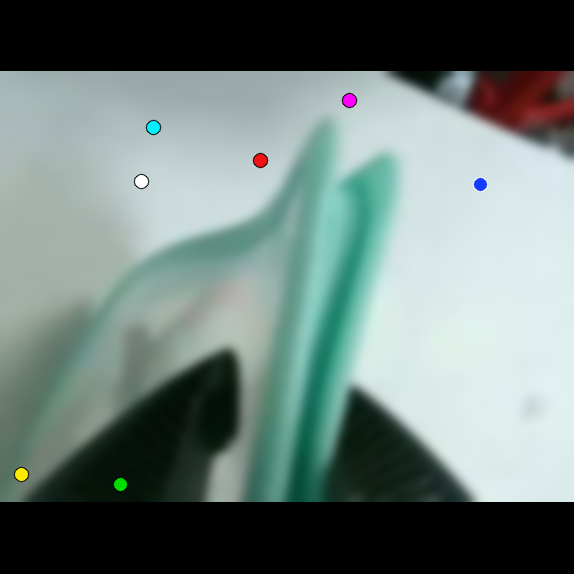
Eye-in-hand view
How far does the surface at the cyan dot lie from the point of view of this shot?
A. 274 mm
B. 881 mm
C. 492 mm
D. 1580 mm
A. 274 mm
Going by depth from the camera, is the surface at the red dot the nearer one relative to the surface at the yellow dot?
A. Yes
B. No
B. No
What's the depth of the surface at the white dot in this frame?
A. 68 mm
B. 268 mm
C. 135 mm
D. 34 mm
B. 268 mm
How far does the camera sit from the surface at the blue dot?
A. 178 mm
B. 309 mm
B. 309 mm
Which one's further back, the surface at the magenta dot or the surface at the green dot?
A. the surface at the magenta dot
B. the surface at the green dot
A. the surface at the magenta dot
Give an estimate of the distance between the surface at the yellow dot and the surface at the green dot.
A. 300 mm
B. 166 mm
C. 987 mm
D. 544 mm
B. 166 mm
